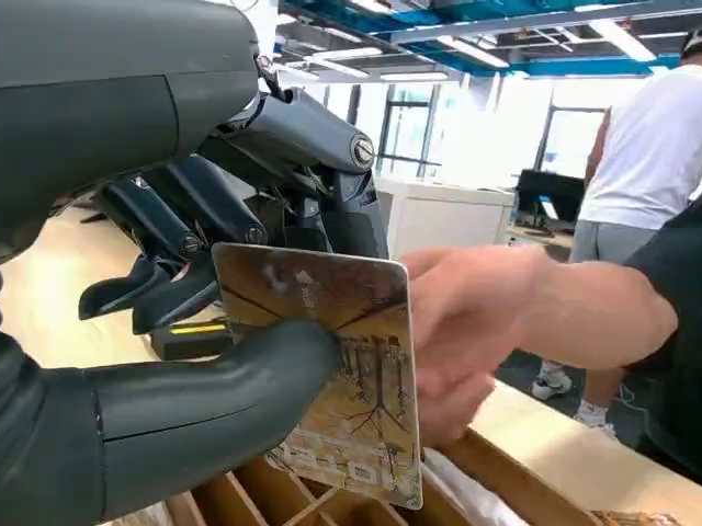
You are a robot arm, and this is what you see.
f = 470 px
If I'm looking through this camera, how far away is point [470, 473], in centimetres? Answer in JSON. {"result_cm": 23.6}
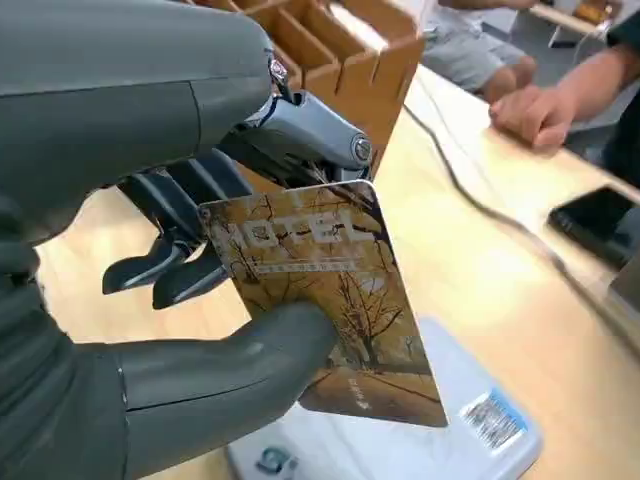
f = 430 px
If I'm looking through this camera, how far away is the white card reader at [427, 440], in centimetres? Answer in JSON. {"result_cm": 19.3}
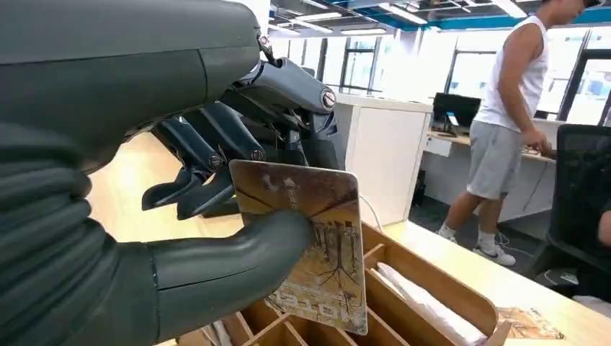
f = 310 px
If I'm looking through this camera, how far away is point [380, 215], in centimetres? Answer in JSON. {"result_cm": 57.3}
